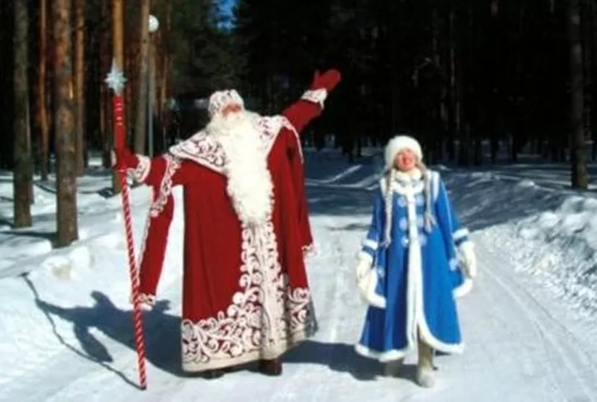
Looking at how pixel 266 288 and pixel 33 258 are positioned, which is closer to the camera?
pixel 266 288

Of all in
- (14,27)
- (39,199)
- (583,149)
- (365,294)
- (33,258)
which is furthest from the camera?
(39,199)

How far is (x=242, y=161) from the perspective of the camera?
7035 mm

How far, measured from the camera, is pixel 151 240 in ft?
23.2

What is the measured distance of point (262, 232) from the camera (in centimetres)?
705

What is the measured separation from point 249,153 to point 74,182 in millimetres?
7212

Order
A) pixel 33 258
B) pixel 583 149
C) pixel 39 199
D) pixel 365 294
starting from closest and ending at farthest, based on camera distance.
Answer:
pixel 365 294 < pixel 33 258 < pixel 583 149 < pixel 39 199

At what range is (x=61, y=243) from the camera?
13656mm

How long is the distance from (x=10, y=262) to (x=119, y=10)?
1388cm

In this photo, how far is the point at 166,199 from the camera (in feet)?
22.9

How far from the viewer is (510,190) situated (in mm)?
20172

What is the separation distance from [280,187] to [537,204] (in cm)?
1084

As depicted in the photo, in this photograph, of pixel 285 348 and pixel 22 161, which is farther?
pixel 22 161

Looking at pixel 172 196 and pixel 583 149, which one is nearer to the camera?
pixel 172 196

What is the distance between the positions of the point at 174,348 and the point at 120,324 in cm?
112

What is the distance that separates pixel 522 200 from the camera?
18.4 metres

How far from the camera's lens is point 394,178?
22.0 feet

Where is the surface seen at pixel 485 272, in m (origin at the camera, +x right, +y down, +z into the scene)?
(2.33, 0.89, 11.73)

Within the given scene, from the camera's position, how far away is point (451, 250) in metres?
6.71

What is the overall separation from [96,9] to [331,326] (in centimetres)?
3692

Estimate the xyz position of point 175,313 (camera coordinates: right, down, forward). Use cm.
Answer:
(-125, 115, 959)

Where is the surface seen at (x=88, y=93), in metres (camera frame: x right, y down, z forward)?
(-12.57, -6.41, 56.28)

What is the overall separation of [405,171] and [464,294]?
963mm
